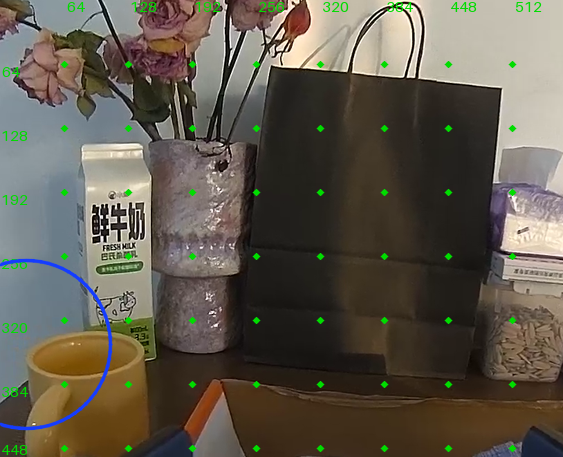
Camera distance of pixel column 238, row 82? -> 63.5cm
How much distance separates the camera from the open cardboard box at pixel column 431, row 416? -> 33.3cm
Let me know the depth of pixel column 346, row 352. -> 56.1cm
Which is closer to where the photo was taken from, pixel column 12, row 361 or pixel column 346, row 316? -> Pixel column 346, row 316
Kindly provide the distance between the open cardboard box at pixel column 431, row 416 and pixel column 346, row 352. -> 23.0cm
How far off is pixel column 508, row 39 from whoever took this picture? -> 60.6cm
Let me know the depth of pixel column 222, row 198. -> 56.1cm
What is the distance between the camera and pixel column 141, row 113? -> 55.3cm
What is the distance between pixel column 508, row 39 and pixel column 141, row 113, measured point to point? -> 46.5cm
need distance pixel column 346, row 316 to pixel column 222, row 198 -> 18.8cm
